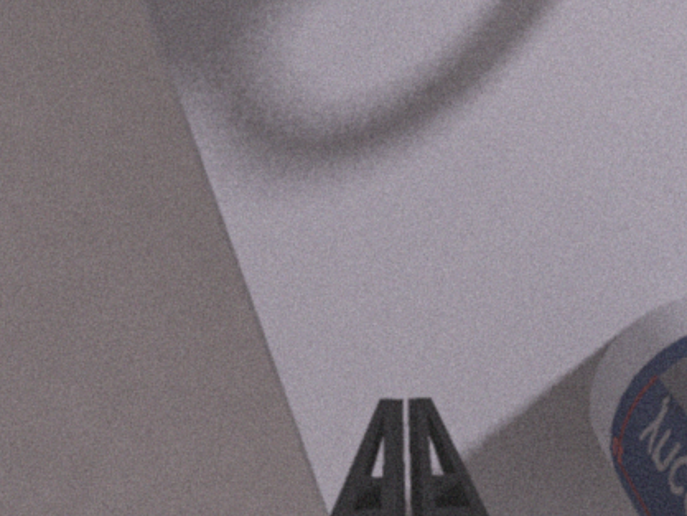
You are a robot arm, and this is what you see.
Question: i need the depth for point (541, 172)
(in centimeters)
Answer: Maybe 14.6 centimeters.

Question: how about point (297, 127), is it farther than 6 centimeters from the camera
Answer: Yes.

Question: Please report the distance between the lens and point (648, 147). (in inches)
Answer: Depth: 5.6 inches.

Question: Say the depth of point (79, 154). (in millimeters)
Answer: 964 millimeters.

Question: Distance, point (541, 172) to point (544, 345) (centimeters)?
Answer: About 4.3 centimeters.

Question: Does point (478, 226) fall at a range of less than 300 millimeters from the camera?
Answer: Yes.

